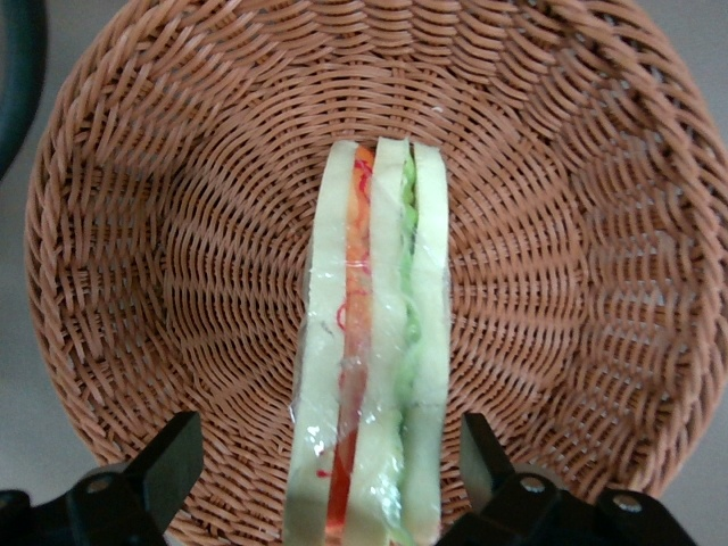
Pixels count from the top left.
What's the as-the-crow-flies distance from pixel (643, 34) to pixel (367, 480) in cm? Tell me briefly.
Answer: Estimated: 16.7 cm.
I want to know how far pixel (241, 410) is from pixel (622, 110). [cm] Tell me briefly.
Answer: It's about 22.7 cm.
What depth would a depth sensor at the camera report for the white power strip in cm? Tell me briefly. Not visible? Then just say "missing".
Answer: missing
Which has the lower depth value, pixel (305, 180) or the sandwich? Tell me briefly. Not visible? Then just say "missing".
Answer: The sandwich, it seems.
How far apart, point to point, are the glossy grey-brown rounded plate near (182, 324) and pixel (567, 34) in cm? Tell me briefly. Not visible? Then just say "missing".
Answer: missing
